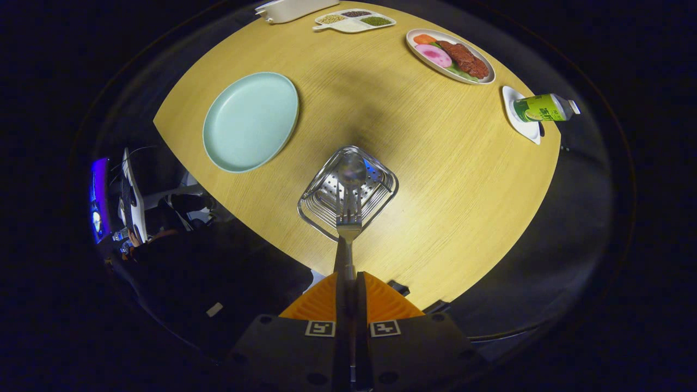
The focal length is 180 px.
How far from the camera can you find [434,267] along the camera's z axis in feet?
1.032

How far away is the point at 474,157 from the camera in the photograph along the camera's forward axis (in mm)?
245

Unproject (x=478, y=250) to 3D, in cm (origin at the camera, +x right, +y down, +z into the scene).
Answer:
(26.1, 11.4, 29.2)

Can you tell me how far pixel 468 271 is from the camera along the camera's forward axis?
1.016 ft

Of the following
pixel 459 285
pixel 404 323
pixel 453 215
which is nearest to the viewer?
pixel 404 323

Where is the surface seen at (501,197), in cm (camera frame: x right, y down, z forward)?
(28.7, -1.2, 25.6)

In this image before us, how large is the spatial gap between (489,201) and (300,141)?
14.11 inches

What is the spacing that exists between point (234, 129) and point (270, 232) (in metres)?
0.242

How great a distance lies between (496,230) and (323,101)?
42.8cm

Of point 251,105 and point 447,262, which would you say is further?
point 447,262

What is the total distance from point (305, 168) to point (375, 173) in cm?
11.2

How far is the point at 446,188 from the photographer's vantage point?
26.7cm

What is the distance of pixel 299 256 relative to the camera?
33.0cm

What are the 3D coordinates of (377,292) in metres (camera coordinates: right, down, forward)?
(0.016, 0.068, 0.104)

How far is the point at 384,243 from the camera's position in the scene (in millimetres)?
309

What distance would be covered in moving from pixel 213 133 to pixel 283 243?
0.974 feet

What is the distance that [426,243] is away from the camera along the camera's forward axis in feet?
0.987

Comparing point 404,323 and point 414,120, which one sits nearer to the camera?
point 404,323

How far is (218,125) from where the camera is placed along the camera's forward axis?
24.4cm

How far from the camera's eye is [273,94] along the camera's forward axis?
0.230m

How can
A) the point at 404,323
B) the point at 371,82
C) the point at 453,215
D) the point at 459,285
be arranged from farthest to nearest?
the point at 459,285, the point at 453,215, the point at 371,82, the point at 404,323

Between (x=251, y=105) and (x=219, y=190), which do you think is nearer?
(x=251, y=105)

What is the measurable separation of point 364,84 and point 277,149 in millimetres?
187
